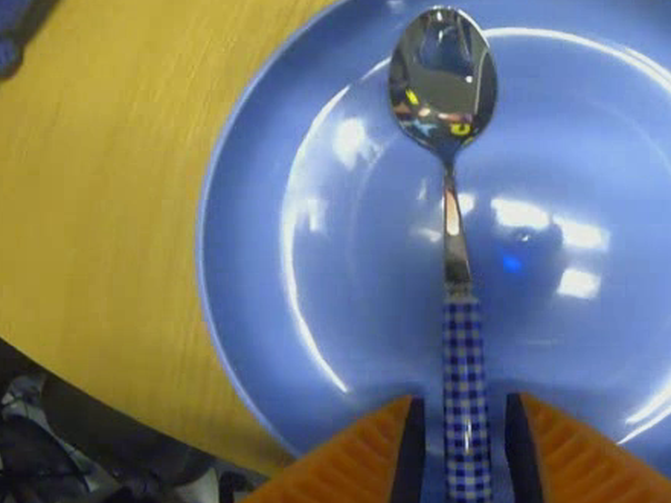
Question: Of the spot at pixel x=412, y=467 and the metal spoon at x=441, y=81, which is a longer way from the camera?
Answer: metal spoon at x=441, y=81

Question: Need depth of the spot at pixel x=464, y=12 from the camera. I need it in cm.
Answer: 14.3

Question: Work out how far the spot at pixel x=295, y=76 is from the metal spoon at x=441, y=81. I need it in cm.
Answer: 4.7

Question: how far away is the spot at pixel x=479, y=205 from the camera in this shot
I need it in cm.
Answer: 15.7

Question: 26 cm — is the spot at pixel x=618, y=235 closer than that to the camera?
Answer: Yes.

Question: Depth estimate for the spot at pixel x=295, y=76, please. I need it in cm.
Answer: 15.1

